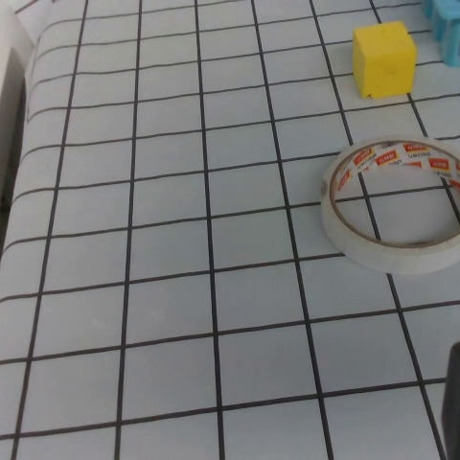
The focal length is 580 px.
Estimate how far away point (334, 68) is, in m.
0.460
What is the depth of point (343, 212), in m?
0.363
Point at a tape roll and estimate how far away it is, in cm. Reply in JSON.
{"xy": [432, 155], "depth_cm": 37.0}
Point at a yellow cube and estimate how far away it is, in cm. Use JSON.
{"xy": [383, 47], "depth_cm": 40.8}
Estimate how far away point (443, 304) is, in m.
0.315
